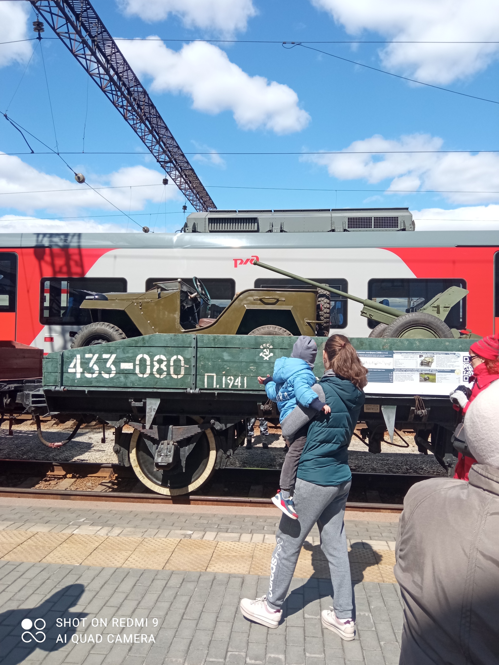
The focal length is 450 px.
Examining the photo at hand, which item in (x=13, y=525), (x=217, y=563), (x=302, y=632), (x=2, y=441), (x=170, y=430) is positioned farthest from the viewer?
(x=2, y=441)

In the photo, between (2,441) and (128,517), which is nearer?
(128,517)

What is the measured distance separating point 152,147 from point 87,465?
19079 millimetres

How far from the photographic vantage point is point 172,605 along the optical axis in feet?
10.1

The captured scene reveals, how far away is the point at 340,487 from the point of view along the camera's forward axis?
284 cm

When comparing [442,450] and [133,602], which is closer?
[133,602]

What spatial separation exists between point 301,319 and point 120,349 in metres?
2.37

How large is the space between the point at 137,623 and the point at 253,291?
3.96 metres

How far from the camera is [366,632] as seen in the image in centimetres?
284

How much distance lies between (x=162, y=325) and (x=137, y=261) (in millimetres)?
2924

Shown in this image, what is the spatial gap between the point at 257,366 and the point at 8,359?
152 inches

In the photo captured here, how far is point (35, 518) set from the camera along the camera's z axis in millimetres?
4668

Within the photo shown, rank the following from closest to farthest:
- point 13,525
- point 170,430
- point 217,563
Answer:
1. point 217,563
2. point 13,525
3. point 170,430

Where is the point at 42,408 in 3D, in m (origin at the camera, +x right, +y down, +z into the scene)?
(-2.63, 0.97, 5.72)

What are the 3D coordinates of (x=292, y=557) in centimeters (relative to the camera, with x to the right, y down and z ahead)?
(27, 142, 285)

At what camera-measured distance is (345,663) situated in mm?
2561

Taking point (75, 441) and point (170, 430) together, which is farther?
point (75, 441)

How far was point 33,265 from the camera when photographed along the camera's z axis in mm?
8875

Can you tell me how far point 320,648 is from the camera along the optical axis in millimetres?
2684

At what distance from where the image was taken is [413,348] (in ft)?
15.9

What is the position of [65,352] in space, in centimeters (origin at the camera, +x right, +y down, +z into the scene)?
(-211, 23, 518)

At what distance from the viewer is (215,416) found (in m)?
5.29

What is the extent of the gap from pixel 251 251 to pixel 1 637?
682 cm
